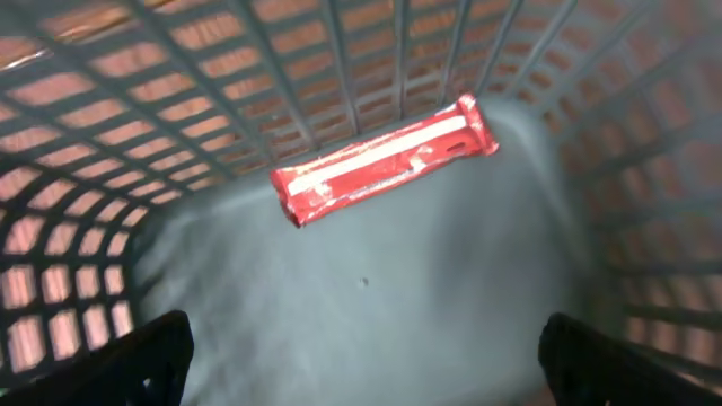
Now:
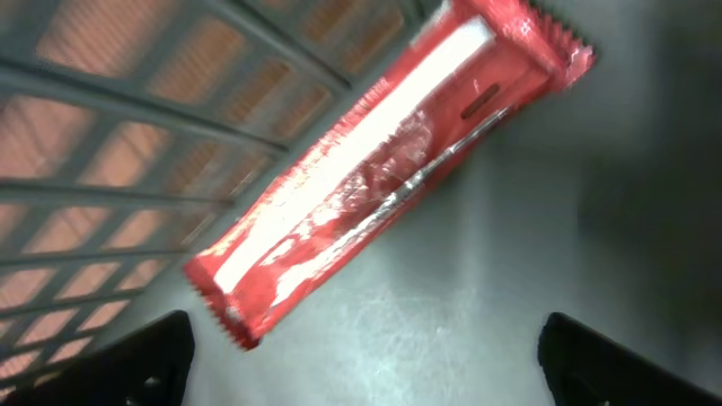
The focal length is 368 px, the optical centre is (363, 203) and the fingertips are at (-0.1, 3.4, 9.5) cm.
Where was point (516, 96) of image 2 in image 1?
[468, 150]
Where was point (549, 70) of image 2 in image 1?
[482, 146]
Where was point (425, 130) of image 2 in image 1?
[431, 149]
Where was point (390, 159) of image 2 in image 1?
[413, 155]
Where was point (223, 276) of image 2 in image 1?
[293, 186]
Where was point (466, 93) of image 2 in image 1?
[451, 141]
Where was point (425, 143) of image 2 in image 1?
[429, 154]
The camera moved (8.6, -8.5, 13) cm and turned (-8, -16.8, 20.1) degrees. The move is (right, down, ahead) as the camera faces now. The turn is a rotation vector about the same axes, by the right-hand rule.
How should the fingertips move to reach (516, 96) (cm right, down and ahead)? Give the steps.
Match in image 1: (468, 150)
Lens distortion: small
Corrected for the turn = (468, 150) rotated by (8, 16.8, -20.1) degrees = (564, 26)
Shift in y = 26 - 96 = -70 px
Pixels from centre = 26 - 203 = -177 px
Depth = (focal length * move down - pixels from centre * move ahead) / shift = (368 * (-8.5) - (-177) * 13) / (-70) = (-3128 - (-2301)) / (-70) = -827 / (-70) = 11.8 cm
Right of the camera = (x - centre x) * depth / focal length = (516 - 363) * 11.8 / 368 = 4.9 cm
Down from the camera = (y - centre y) * depth / focal length = (96 - 203) * 11.8 / 368 = -3.4 cm
Offset = (right, down, depth) - fingertips = (4.9, -3.4, 11.8) - (-0.1, 3.4, 9.5) = (5.0, -6.8, 2.3) cm
If I closed now, would that point be between the fingertips? no
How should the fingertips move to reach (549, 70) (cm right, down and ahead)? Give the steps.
Match in image 1: (482, 146)
Lens distortion: small
Corrected for the turn = (482, 146) rotated by (8, 16.8, -20.1) degrees = (580, 13)
Shift in y = 13 - 70 = -57 px
Pixels from centre = 13 - 203 = -190 px
Depth = (focal length * move down - pixels from centre * move ahead) / shift = (368 * (-8.5) - (-190) * 13) / (-57) = (-3128 - (-2470)) / (-57) = -658 / (-57) = 11.5 cm
Right of the camera ≈ 5.9 cm
Down from the camera ≈ -4.3 cm
Offset = (right, down, depth) - fingertips = (5.9, -4.3, 11.5) - (-0.1, 3.4, 9.5) = (6.0, -7.7, 2.0) cm
If I closed now, would that point be between the fingertips? no
